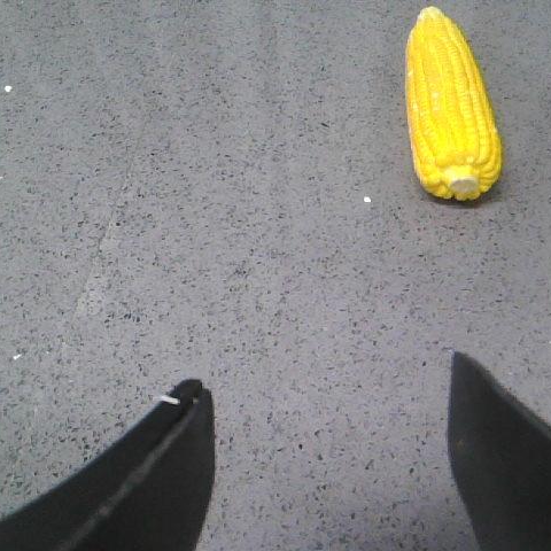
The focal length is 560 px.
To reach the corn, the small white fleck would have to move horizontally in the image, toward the right.
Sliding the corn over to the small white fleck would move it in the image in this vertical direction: down.
